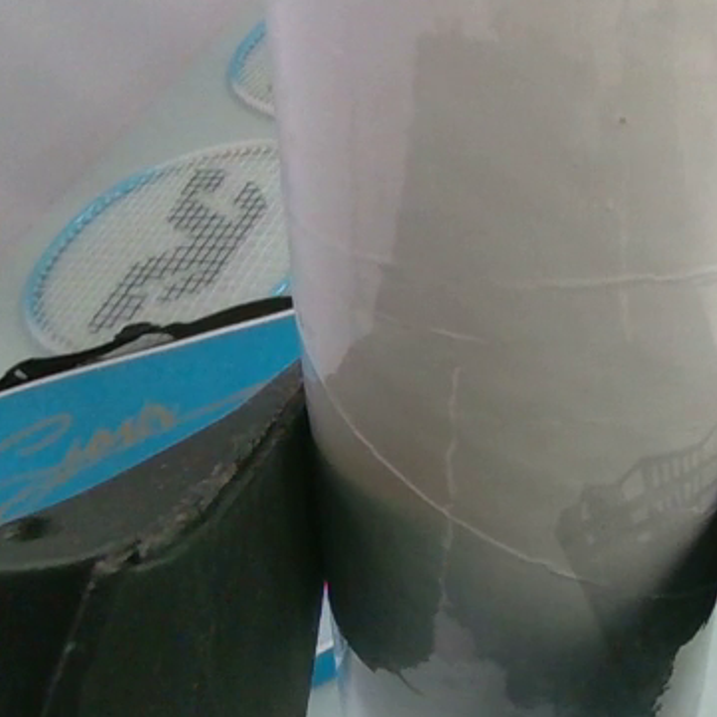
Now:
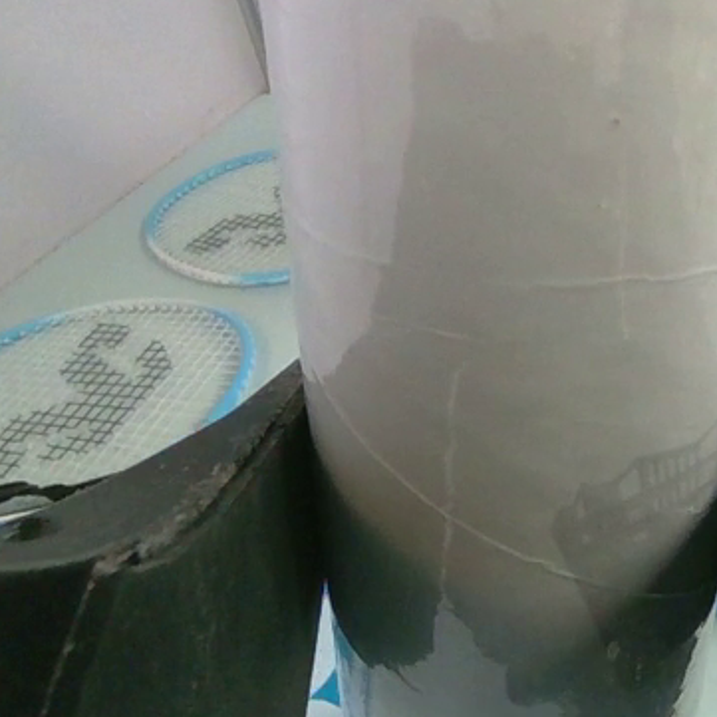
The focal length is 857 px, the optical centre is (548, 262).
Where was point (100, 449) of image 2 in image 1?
[210, 288]
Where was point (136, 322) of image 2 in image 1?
[230, 166]
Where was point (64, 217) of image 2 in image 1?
[153, 71]
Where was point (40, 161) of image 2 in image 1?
[120, 16]
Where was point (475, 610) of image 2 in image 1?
moved
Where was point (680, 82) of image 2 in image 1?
moved
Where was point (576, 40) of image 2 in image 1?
moved
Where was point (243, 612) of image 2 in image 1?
on the gripper
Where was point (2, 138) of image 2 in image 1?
out of view
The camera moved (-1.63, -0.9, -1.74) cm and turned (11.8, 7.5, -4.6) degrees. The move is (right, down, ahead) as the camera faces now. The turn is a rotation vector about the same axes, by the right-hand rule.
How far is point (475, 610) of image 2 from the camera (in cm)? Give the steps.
In image 1: it moved, so can't triangulate
Depth ≈ 10.0 cm
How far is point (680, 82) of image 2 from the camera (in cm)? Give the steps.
In image 1: it moved, so can't triangulate
Depth ≈ 7.3 cm
